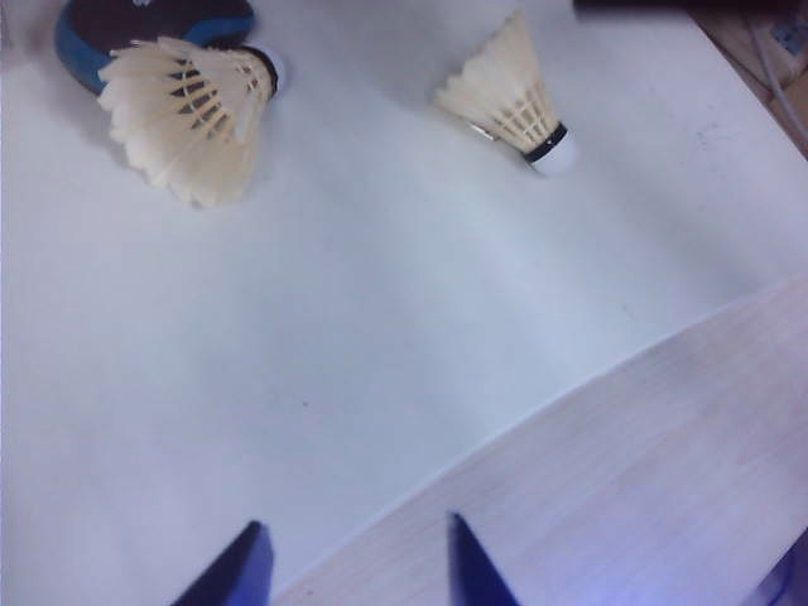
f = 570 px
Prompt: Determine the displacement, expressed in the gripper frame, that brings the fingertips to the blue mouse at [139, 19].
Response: Left 10.7 cm, then up 6.7 cm, then forward 20.0 cm

